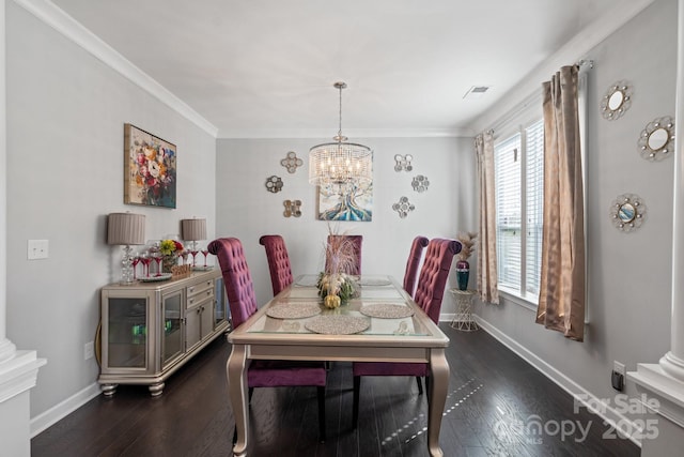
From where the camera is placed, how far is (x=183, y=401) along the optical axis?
2387mm

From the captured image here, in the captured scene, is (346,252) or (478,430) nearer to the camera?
(478,430)

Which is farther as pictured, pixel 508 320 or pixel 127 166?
pixel 508 320

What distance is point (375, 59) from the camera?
2.66 meters

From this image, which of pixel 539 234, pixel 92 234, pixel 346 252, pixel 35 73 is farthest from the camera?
pixel 346 252

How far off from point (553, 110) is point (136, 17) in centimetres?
303

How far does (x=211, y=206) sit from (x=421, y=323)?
11.7 feet

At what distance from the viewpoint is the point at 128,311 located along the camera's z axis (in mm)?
2496

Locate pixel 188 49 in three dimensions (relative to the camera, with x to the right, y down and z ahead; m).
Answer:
(-1.17, -1.37, 2.53)

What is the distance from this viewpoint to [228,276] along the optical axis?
6.41 ft

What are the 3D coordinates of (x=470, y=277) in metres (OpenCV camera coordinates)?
(1.74, 0.67, 4.47)

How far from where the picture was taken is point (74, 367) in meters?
2.28

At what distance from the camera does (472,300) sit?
4.43 m

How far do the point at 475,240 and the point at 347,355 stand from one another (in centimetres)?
323

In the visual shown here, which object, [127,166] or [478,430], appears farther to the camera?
[127,166]

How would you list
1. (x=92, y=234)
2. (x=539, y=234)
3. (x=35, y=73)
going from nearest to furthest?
1. (x=35, y=73)
2. (x=92, y=234)
3. (x=539, y=234)

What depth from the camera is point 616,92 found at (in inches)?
82.5

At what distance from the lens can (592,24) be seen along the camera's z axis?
2.19m

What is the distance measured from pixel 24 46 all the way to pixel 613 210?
375 centimetres

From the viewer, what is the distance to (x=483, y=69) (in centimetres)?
285

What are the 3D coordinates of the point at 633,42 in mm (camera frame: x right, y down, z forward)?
(1754, -1120, 1990)

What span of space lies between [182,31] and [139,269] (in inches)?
77.9

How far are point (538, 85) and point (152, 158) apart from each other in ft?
11.8
